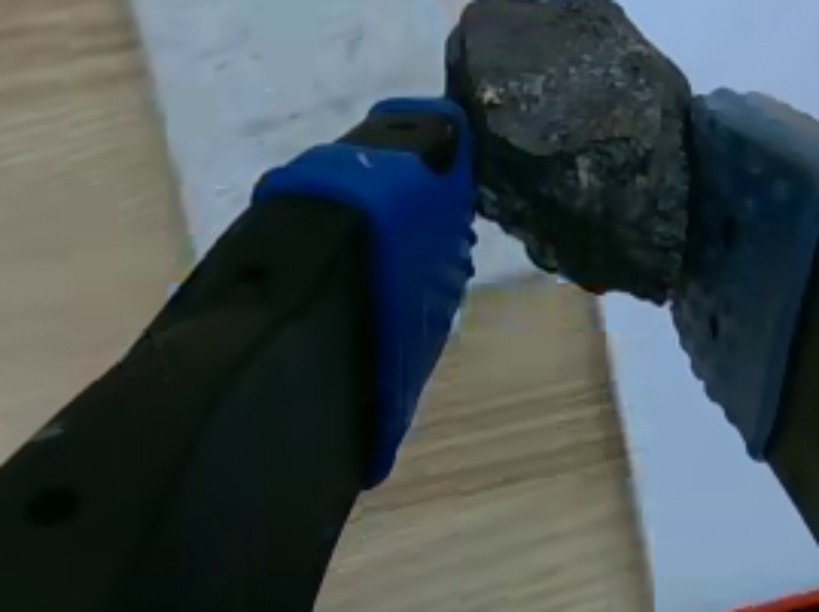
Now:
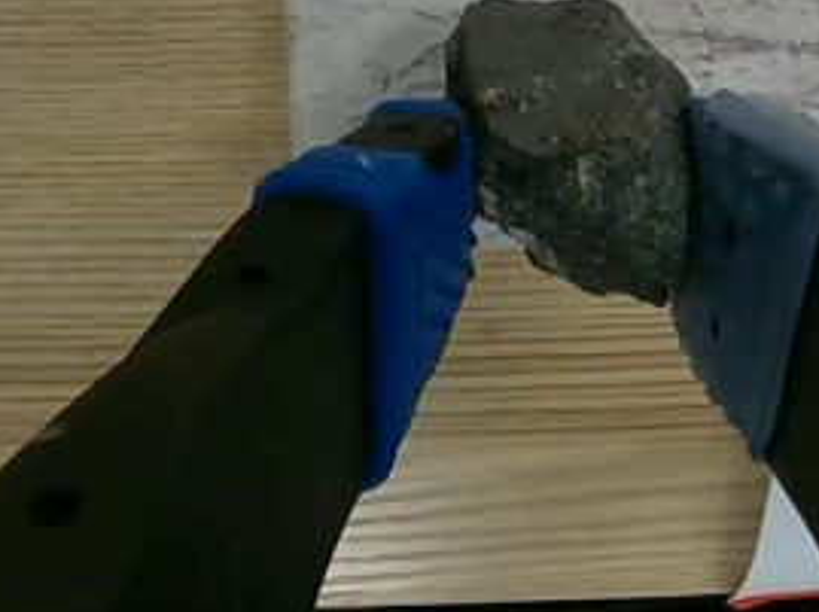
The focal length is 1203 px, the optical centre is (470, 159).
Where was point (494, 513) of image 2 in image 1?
[433, 576]
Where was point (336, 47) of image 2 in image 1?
[204, 178]
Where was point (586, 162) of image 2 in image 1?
moved
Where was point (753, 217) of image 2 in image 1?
on the gripper
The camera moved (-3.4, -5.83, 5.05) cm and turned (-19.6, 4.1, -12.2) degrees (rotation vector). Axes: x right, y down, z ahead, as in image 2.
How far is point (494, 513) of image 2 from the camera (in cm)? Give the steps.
Match in image 1: (433, 576)
Lens distortion: small
Without the rotation = (433, 576) rotated by (19.6, -4.1, 12.2) degrees = (310, 128)
Parallax in y = 128 - 513 = -385 px
Pixels from centre = 128 - 159 = -31 px
Depth = (focal length * move down - pixels from centre * move ahead) / parallax = (1203 * (-5.83) - (-31) * 5.05) / (-385) = (-7013.49 - (-156.55)) / (-385) = -6856.94 / (-385) = 17.8 cm
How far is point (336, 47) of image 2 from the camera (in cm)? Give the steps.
Match in image 1: (204, 178)
Lens distortion: small
Without the rotation = (204, 178) rotated by (19.6, -4.1, 12.2) degrees = (140, -322)
Parallax in y = -322 - 47 = -369 px
Pixels from centre = -322 - 159 = -481 px
Depth = (focal length * move down - pixels from centre * move ahead) / parallax = (1203 * (-5.83) - (-481) * 5.05) / (-369) = (-7013.49 - (-2429.05)) / (-369) = -4584.44 / (-369) = 12.4 cm
